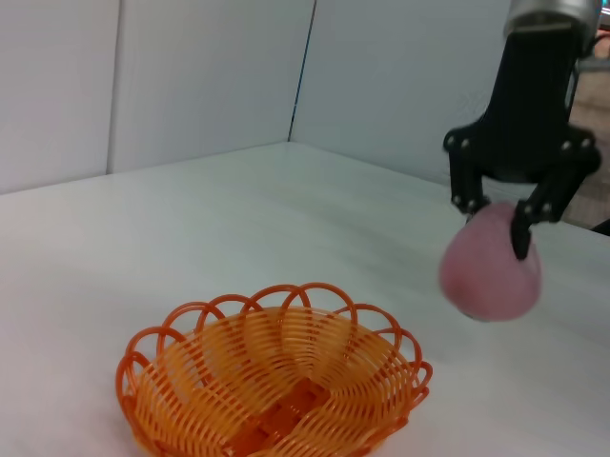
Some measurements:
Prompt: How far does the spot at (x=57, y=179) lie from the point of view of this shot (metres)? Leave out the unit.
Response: 0.529

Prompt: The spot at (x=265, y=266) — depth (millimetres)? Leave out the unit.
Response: 454

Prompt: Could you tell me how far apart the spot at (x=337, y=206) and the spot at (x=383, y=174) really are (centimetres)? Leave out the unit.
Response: 18.2

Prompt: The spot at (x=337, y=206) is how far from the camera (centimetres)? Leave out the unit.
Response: 62.9

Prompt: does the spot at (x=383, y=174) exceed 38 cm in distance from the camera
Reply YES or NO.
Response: YES

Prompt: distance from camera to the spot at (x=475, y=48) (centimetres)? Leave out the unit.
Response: 73.4

